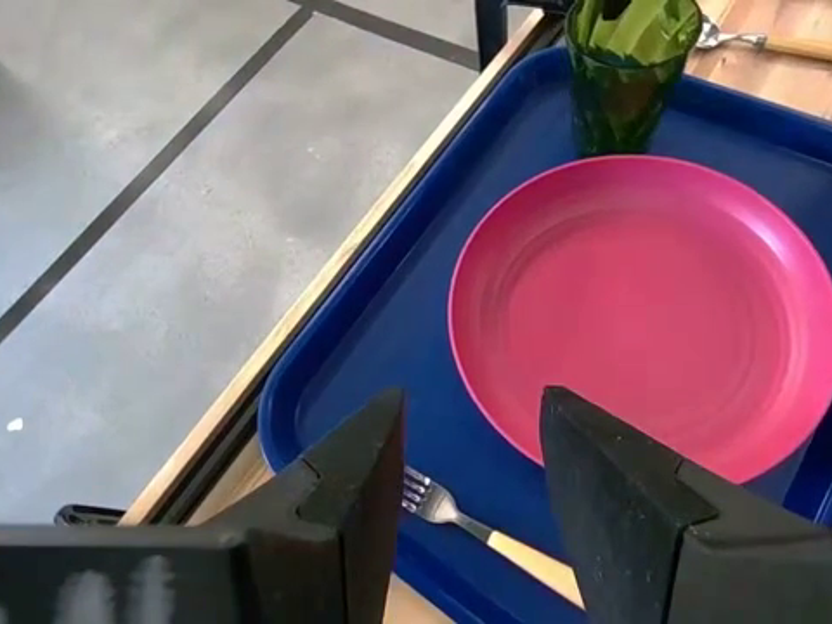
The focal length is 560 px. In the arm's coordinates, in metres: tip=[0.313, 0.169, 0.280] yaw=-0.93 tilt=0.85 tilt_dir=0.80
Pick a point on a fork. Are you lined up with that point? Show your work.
Fork: pixel (427, 496)
Where the gripper would land if lowered straight down: (527, 552)
Gap right in the image ~ -0.064 m
Gap up in the image ~ 0.036 m
Image right, in the arm's axes = (cos(yaw), sin(yaw)) = (cos(-0.93), sin(-0.93)) = (0.598, -0.802)
Image up, in the arm's axes = (-sin(yaw), cos(yaw)) = (0.802, 0.598)
Move = gap right * image right + gap up * image up = -0.064 * (0.598, -0.802) + 0.036 * (0.802, 0.598) = (-0.009, 0.073) m
New position = tip + move = (0.313, 0.169) + (-0.009, 0.073) = (0.304, 0.242) m
Distance to move = sqrt((-0.009)**2 + 0.073**2) = 0.074 m
Lined up (within 0.02 m)? 0.074 >= 0.02, so no
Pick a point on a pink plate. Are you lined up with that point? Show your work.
Pink plate: pixel (645, 293)
Where the gripper would land if lowered straight down: (527, 552)
Gap right in the image ~ 0.101 m
Gap up in the image ~ 0.173 m
Image right, in the arm's axes = (cos(yaw), sin(yaw)) = (cos(-0.93), sin(-0.93)) = (0.598, -0.802)
Image up, in the arm's axes = (-sin(yaw), cos(yaw)) = (0.802, 0.598)
Move = gap right * image right + gap up * image up = 0.101 * (0.598, -0.802) + 0.173 * (0.802, 0.598) = (0.199, 0.022) m
New position = tip + move = (0.313, 0.169) + (0.199, 0.022) = (0.512, 0.191) m
Distance to move = sqrt(0.199**2 + 0.022**2) = 0.200 m
Lined up (within 0.02 m)? 0.200 >= 0.02, so no
